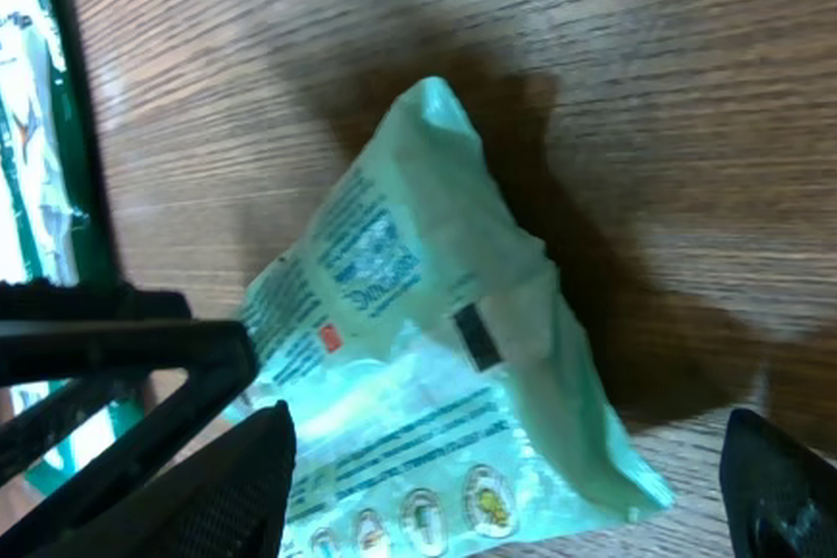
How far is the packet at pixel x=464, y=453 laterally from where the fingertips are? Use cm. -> 0.7 centimeters left
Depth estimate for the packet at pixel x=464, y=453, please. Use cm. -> 11.0 centimeters
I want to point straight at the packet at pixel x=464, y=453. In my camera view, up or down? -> down
